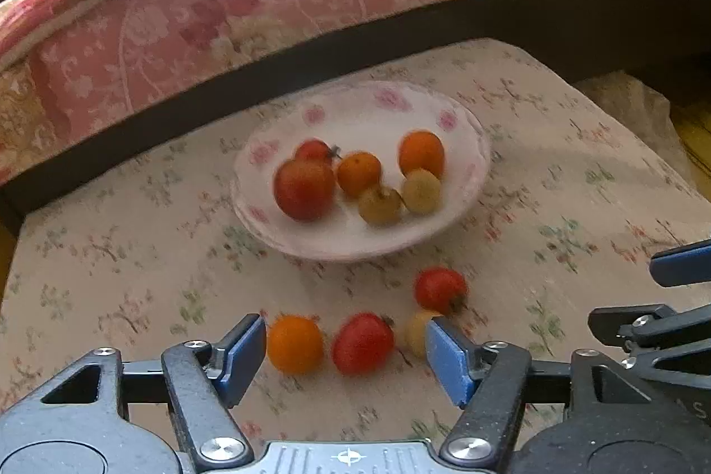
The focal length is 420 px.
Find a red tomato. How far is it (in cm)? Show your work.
Location: (363, 343)
Endpoints: (344, 374), (380, 317)
Size in pixels = sqrt((380 - 344)^2 + (374 - 317)^2) = 67 px
True size ≈ 3.5 cm
Distance = focal length * true size / size in pixels = 420 * 3.5 / 67 = 21.9 cm
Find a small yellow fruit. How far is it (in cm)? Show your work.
Location: (420, 186)
Endpoints: (421, 169), (421, 214)
Size in pixels = 214 - 169 = 45 px
True size ≈ 2.8 cm
Distance = focal length * true size / size in pixels = 420 * 2.8 / 45 = 26.1 cm
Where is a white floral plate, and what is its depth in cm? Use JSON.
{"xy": [363, 115], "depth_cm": 34.4}
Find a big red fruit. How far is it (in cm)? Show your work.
Location: (304, 184)
Endpoints: (302, 220), (305, 159)
Size in pixels = sqrt((305 - 302)^2 + (220 - 159)^2) = 61 px
True size ≈ 4.0 cm
Distance = focal length * true size / size in pixels = 420 * 4.0 / 61 = 27.5 cm
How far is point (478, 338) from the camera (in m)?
0.219
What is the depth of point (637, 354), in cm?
10.4
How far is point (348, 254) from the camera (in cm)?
23.5
